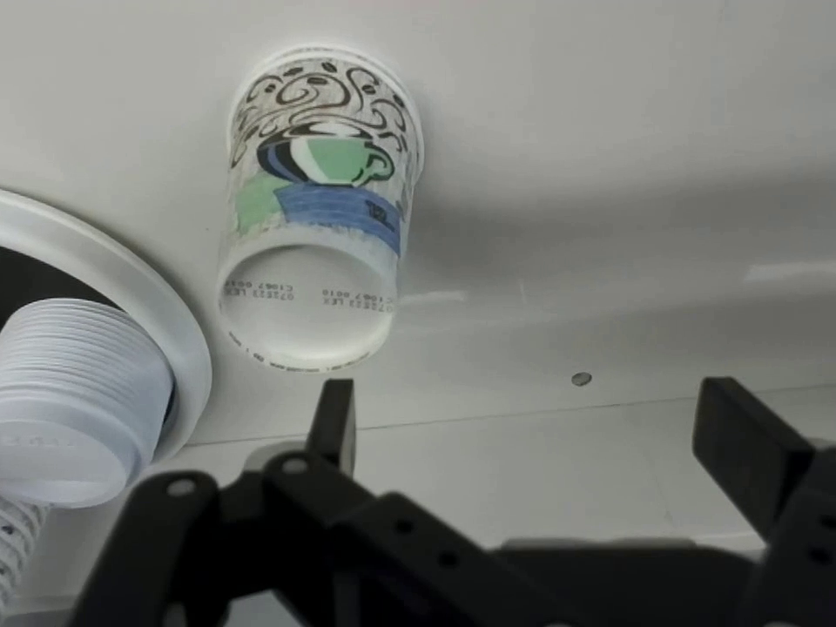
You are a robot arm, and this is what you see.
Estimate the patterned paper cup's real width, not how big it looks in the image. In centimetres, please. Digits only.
6.2
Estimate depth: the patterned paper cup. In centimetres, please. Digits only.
22.7
